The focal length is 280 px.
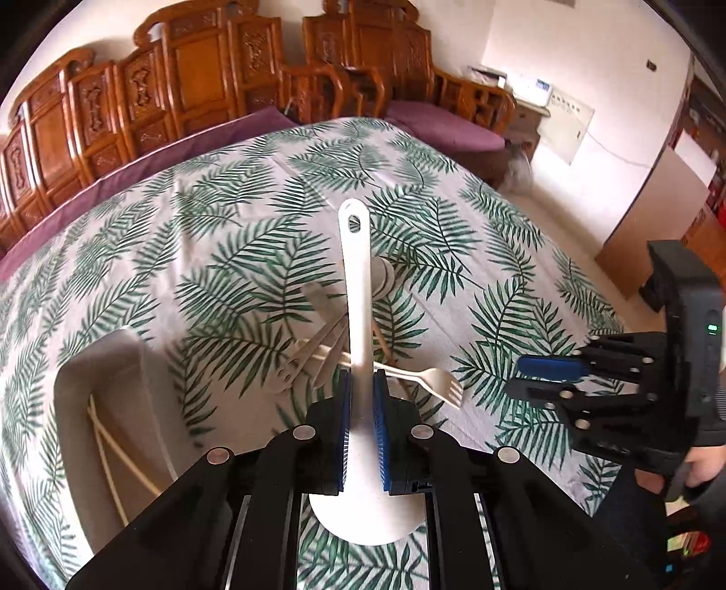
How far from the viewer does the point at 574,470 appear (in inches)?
7.00

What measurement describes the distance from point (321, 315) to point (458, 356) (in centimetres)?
13.1

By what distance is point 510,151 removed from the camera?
4.115 ft

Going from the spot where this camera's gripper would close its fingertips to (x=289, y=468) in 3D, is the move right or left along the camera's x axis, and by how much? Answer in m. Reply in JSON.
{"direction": "left", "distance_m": 0.019}

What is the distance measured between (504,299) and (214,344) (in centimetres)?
30.3

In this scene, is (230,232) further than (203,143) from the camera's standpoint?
No

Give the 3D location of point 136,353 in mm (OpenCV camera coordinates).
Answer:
(-200, 40, 186)

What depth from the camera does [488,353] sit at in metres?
0.247

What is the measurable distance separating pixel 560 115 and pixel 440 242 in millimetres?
1614

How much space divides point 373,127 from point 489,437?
0.636 meters

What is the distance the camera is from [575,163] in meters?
1.110

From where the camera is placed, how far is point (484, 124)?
39.65 inches

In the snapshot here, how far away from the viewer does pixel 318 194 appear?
1.191 ft

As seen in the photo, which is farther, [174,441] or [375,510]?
[174,441]

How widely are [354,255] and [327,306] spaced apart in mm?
152

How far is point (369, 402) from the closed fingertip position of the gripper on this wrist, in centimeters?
1.6

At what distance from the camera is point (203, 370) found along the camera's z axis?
0.211 metres

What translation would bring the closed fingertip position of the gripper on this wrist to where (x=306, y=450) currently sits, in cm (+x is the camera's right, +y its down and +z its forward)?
(-1.7, 0.8, -5.5)

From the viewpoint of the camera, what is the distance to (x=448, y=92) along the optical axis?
1.066m

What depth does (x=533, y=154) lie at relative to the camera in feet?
4.307

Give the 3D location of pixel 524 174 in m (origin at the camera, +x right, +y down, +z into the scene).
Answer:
(1.007, -0.835, 1.375)

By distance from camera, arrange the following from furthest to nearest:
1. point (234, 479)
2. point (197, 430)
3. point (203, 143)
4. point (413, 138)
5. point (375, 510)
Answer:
point (203, 143)
point (413, 138)
point (197, 430)
point (375, 510)
point (234, 479)

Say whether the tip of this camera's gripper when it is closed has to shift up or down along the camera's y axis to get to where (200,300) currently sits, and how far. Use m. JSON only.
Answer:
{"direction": "up", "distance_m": 0.043}

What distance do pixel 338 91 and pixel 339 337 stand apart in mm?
666

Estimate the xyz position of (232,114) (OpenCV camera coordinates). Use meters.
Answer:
(-0.528, -0.791, 0.839)

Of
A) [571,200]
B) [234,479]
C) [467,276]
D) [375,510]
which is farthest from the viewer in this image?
[571,200]

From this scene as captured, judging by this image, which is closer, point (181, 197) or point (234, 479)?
point (234, 479)
